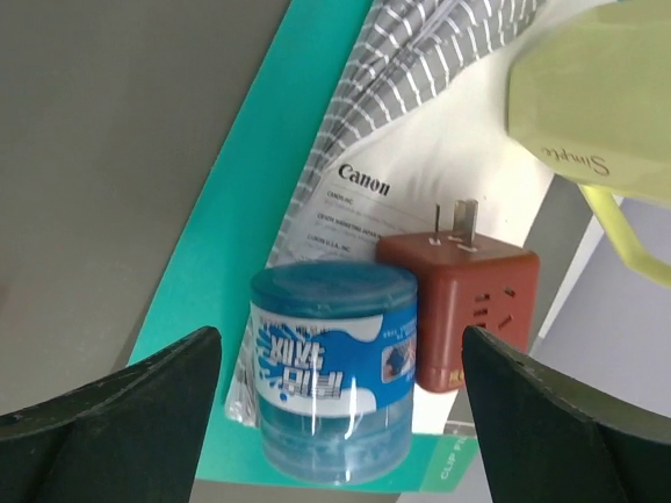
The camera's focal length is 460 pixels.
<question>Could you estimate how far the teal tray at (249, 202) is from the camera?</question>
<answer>19.5 centimeters</answer>
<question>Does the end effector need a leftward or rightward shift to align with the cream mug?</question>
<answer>right</answer>
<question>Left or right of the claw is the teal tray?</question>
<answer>left</answer>
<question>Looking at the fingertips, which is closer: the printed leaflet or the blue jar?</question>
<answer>the blue jar</answer>
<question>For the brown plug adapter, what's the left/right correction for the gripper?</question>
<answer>5.1 centimeters right</answer>
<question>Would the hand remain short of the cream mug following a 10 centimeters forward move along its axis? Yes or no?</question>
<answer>no</answer>
